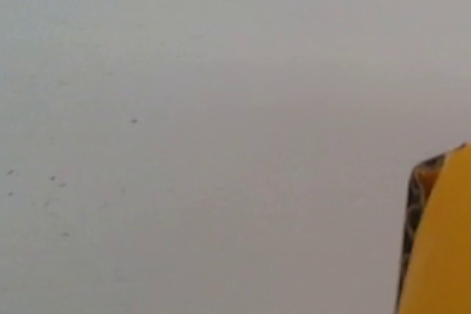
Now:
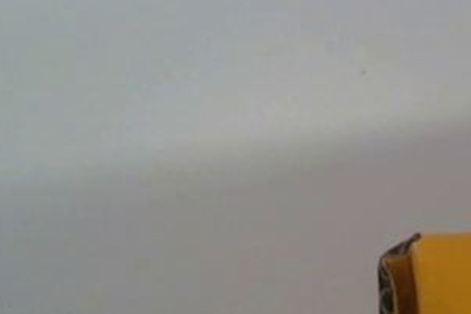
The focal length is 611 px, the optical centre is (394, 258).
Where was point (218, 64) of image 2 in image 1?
out of view
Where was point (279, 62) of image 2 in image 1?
out of view
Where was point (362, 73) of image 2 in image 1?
out of view
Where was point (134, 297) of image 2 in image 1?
out of view
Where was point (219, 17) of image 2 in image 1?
out of view
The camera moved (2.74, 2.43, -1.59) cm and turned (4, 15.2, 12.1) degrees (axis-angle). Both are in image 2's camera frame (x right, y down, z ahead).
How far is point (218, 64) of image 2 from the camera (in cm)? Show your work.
Match in image 1: out of view, so can't triangulate
Depth ≈ 23.8 cm
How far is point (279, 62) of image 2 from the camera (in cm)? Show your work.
Match in image 1: out of view, so can't triangulate
Depth ≈ 25.3 cm
